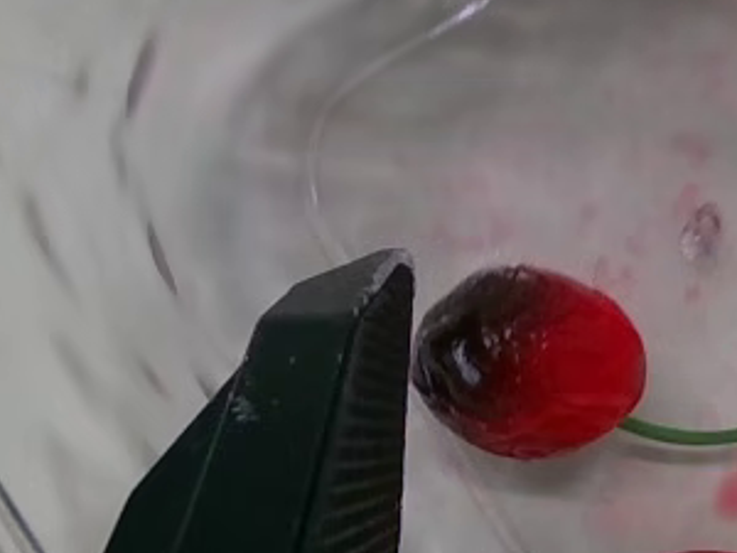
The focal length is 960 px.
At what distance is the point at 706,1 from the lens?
14.5 centimetres

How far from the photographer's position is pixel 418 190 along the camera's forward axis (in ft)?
0.507

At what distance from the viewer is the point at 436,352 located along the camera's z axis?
0.134 meters

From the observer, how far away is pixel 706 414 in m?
0.150

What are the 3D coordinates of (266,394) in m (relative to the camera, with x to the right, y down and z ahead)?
(-0.007, 0.009, 0.074)

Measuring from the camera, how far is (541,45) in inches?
5.88

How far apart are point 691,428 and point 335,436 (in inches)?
3.84

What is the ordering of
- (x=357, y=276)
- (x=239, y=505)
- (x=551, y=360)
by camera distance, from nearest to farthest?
(x=239, y=505), (x=357, y=276), (x=551, y=360)

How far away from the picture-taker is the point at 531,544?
0.155 meters

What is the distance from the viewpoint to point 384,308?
91 millimetres

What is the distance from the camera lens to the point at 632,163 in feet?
0.489

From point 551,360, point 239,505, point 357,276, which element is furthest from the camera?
point 551,360

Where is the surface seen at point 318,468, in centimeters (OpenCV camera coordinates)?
(-0.3, 1.3, 6.7)

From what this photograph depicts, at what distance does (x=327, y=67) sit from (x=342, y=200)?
0.021 metres

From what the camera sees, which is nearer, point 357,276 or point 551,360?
point 357,276

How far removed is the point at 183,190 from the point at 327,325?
86 mm

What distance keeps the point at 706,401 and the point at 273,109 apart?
0.274ft

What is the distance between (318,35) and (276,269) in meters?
0.038

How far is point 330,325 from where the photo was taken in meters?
0.080

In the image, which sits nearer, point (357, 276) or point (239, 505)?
point (239, 505)

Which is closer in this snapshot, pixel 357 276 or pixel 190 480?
pixel 190 480

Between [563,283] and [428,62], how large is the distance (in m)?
0.043

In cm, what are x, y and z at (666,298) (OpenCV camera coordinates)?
(4.8, 0.4, 15.0)
